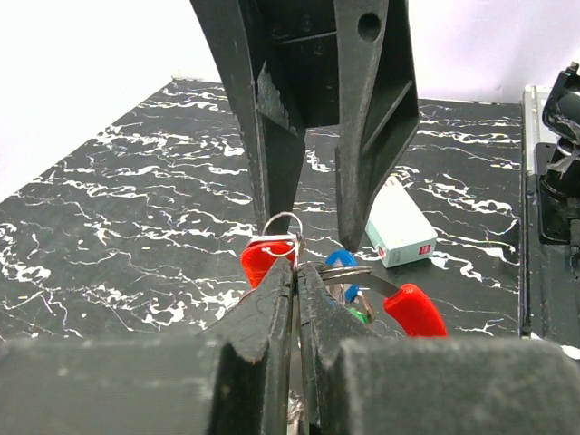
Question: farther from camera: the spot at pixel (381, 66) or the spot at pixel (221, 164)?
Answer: spot at pixel (221, 164)

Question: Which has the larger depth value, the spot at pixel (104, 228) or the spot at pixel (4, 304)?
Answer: spot at pixel (104, 228)

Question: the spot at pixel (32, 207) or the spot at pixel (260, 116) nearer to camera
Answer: spot at pixel (260, 116)

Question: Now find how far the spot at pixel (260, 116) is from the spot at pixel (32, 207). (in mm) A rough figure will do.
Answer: 555

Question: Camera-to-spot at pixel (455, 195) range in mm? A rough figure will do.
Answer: 489

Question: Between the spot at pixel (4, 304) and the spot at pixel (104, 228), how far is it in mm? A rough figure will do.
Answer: 136

